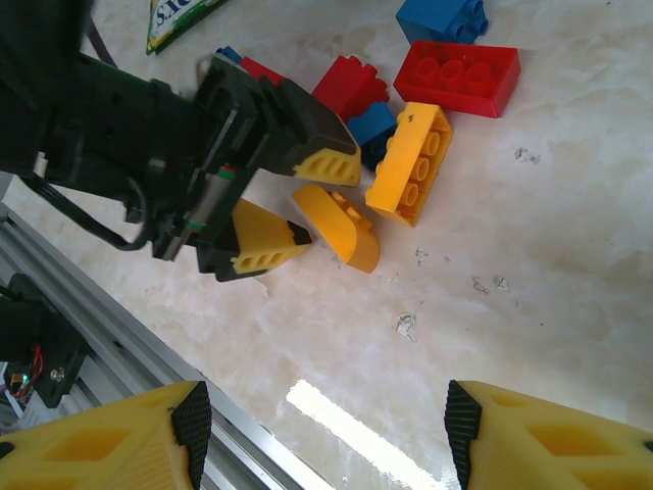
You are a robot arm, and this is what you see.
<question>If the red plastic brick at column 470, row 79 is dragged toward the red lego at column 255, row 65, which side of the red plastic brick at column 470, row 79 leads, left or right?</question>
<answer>Left</answer>
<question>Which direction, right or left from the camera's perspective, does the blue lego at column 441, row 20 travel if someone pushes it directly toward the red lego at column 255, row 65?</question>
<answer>Left</answer>
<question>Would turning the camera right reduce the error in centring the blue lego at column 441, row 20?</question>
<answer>Yes</answer>
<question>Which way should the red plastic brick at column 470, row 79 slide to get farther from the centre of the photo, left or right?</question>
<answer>Right</answer>
